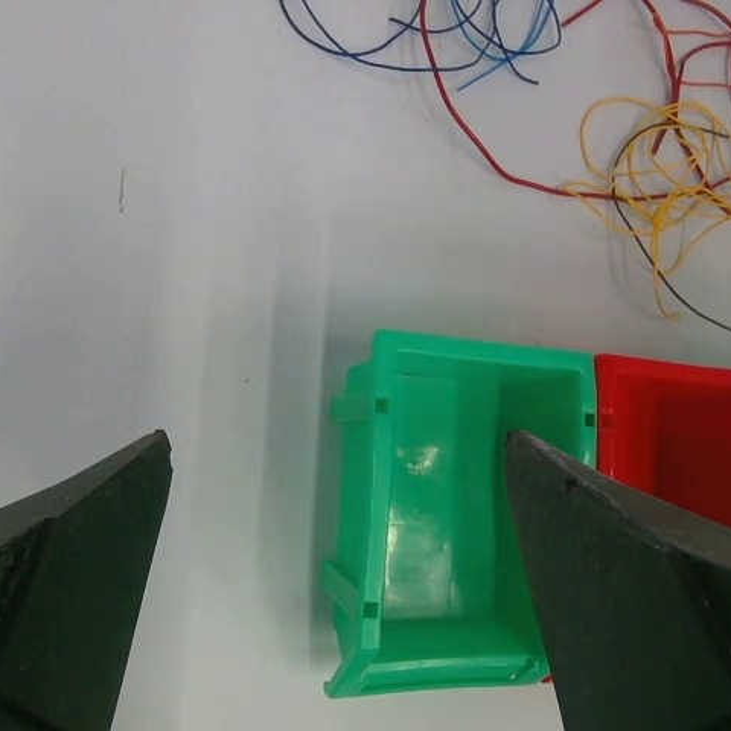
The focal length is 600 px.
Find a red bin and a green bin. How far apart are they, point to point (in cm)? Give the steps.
Red bin: at (687, 433), depth ~ 37.3 cm
Green bin: at (425, 577), depth ~ 34.5 cm
Difference in the image plane ~ 18.8 cm
Depth difference = 37.3 - 34.5 = 2.8 cm
Total distance = sqrt(difference in the image plane**2 + depth difference**2) = sqrt(18.8**2 + 2.8**2) = 19.0 cm
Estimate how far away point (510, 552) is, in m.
0.346
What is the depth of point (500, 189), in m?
0.389
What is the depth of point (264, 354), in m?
0.334
